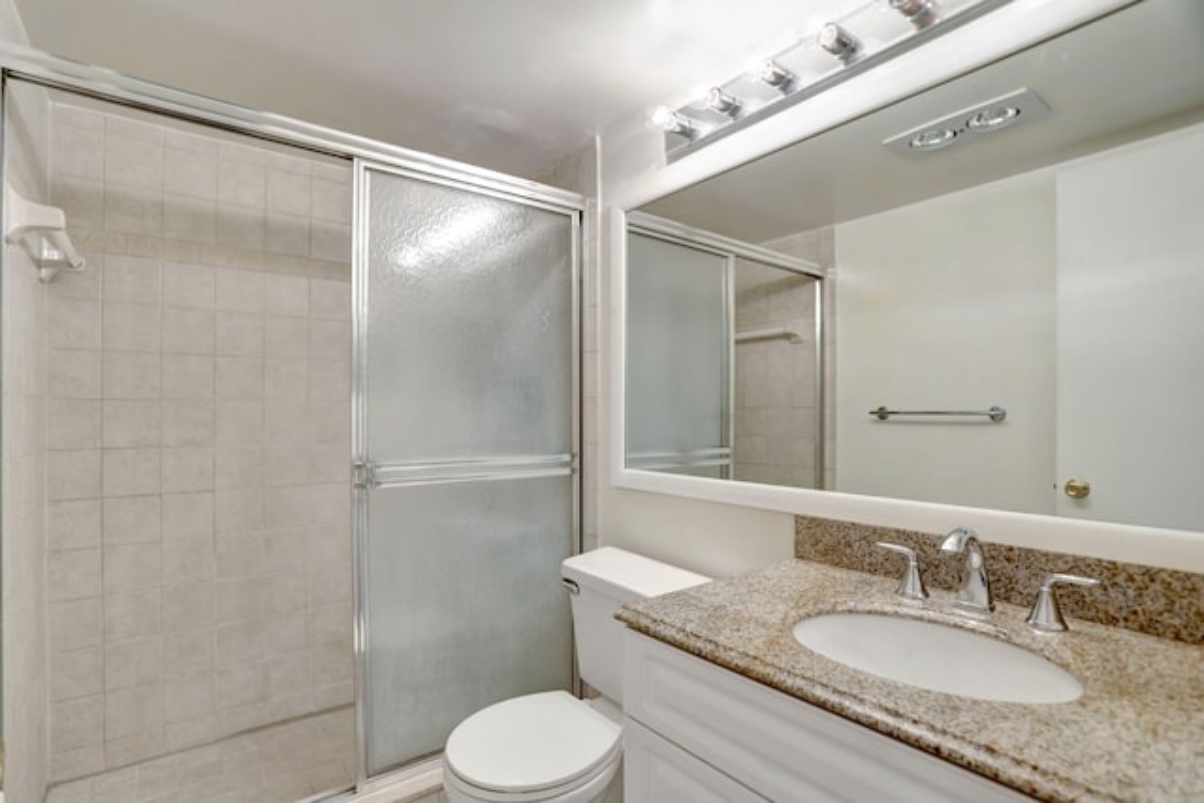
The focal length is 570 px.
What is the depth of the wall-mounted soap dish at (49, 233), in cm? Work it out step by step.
Edges: (6, 184), (49, 281)
Physical span ~ 25.8 cm
Span in the image = sqrt((49 - 6)**2 + (281 - 184)**2) = 106 px
Depth = focal length * physical span / span in the image = 570 * 25.8 / 106 = 138.7 cm
